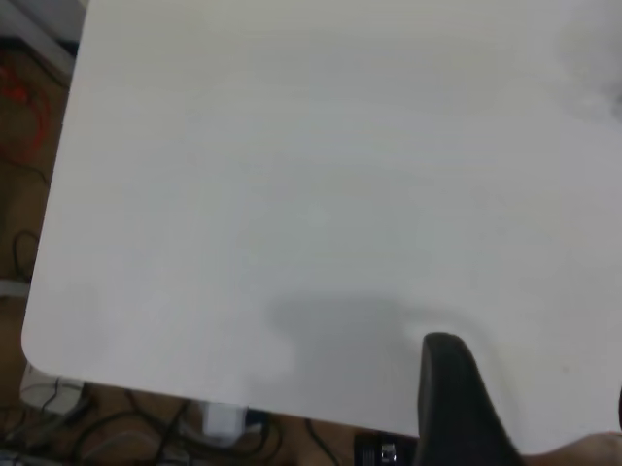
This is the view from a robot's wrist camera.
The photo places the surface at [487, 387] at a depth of 16.7 inches.
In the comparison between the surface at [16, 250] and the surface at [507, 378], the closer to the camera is the surface at [507, 378].
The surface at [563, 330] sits 16.6 inches from the camera.
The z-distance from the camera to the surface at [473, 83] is 18.1 inches.
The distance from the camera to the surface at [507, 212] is 17.3 inches.
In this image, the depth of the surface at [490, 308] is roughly 17.0 inches.
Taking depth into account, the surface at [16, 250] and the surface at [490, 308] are 55.4 inches apart.
